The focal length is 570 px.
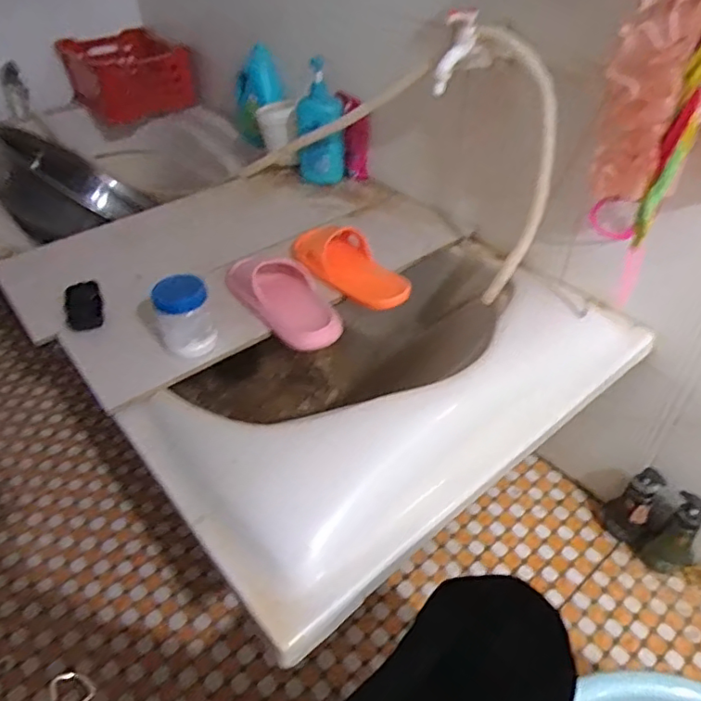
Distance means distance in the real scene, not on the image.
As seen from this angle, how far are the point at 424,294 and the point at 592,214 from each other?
1.176 ft

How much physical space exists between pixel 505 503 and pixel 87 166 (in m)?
1.55

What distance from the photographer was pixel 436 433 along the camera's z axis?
672 mm

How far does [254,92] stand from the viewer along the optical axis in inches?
53.45

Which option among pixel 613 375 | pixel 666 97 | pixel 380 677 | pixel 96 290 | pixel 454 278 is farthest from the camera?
pixel 454 278

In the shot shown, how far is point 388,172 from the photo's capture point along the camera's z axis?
116.4cm

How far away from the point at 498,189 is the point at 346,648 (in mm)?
849

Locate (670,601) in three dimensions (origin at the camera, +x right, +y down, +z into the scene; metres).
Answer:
(0.559, 0.438, 0.993)

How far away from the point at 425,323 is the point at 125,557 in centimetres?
71.2

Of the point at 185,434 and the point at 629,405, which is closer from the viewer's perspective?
the point at 185,434

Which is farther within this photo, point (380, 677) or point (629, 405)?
point (629, 405)

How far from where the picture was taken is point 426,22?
1.00 m

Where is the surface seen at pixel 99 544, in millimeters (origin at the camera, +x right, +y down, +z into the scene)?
(-470, 364, 1067)

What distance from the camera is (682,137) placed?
0.62 meters

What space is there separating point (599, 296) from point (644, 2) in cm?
46.9

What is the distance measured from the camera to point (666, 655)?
92.5 cm

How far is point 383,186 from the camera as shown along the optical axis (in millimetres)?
1221

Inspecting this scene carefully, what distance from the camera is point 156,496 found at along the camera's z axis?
3.785ft

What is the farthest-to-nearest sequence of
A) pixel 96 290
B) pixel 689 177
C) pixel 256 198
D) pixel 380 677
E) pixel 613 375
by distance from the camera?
pixel 256 198
pixel 96 290
pixel 613 375
pixel 689 177
pixel 380 677

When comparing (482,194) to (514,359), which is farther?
(482,194)

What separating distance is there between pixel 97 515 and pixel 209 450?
1.933 feet

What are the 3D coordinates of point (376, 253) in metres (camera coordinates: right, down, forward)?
(0.055, -0.202, 1.187)

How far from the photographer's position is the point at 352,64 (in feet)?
3.71
